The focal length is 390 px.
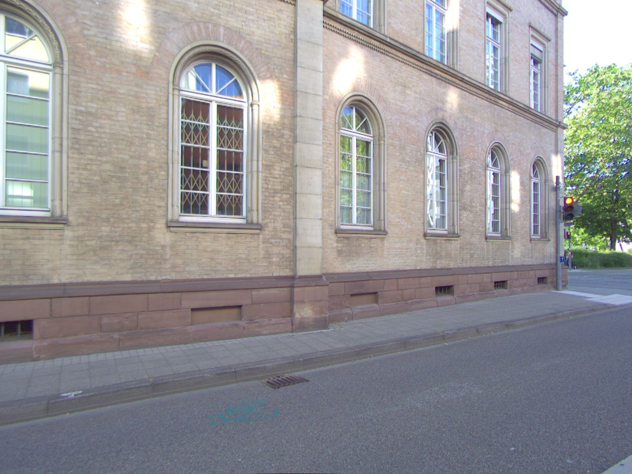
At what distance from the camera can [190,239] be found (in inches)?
238

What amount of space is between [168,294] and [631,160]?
109 feet

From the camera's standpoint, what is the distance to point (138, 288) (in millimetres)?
5538

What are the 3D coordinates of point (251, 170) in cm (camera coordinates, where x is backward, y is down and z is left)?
(-653, -108, 109)

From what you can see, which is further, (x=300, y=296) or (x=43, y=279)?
(x=300, y=296)

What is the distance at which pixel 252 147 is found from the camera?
6.55 meters

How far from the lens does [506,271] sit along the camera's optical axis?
1251 centimetres

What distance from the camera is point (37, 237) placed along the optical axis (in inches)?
197

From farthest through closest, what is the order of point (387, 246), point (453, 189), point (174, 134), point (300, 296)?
point (453, 189) → point (387, 246) → point (300, 296) → point (174, 134)

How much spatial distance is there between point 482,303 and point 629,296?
20.9ft

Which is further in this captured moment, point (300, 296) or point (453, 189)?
point (453, 189)

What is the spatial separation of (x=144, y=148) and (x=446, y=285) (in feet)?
26.9

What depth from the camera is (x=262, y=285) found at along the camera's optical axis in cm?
654

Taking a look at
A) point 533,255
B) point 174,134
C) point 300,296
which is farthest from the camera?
point 533,255

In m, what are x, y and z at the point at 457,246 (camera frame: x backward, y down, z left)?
(-10.90, 0.26, -3.87)

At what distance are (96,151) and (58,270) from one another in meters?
1.66

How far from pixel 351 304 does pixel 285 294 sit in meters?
1.83

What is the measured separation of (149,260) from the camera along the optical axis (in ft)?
18.8

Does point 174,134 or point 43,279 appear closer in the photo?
point 43,279

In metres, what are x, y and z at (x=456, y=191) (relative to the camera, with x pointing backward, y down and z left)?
(-10.87, -1.19, -3.84)

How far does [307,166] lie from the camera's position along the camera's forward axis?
7.02 meters

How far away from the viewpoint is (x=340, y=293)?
785 centimetres

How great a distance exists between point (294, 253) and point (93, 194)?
327cm
